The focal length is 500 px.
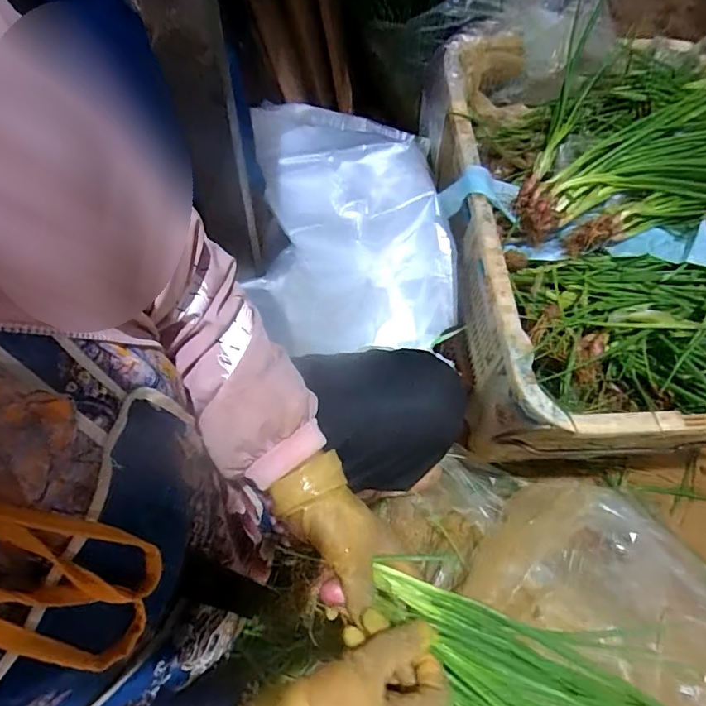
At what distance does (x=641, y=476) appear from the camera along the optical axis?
0.891m

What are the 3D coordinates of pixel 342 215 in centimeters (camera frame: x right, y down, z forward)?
(-1.7, -21.8, 79.0)

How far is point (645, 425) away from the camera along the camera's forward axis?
54.5 centimetres

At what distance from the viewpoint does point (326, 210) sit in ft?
2.557

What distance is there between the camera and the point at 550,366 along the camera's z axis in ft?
2.020

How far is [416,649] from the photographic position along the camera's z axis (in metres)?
0.308

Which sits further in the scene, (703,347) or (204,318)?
(703,347)

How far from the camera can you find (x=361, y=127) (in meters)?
0.855

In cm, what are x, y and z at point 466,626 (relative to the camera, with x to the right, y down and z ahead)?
(8.1, 19.6, 35.8)

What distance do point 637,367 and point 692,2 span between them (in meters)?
1.235

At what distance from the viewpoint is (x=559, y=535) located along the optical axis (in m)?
0.742

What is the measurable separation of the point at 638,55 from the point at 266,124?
58.5 centimetres

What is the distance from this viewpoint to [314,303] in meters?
0.716

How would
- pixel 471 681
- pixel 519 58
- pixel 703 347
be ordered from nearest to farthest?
pixel 471 681 → pixel 703 347 → pixel 519 58

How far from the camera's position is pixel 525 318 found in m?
0.634

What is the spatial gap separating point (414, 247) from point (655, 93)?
38.9cm

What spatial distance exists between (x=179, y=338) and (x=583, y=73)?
2.443ft

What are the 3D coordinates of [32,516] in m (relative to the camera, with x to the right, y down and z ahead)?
(-0.133, 0.068, 0.207)

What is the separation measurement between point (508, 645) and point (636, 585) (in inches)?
22.04

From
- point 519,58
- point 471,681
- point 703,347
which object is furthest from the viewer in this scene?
point 519,58

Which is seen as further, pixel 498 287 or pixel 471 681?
pixel 498 287

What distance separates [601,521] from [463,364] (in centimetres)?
31.7

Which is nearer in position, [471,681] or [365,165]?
[471,681]
